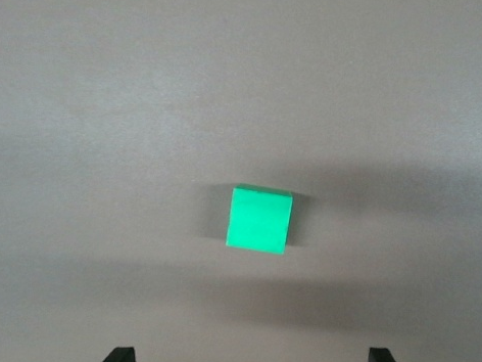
- What width must the gripper clear to close on the green cube?
A. 0.034m
B. 0.051m
- A
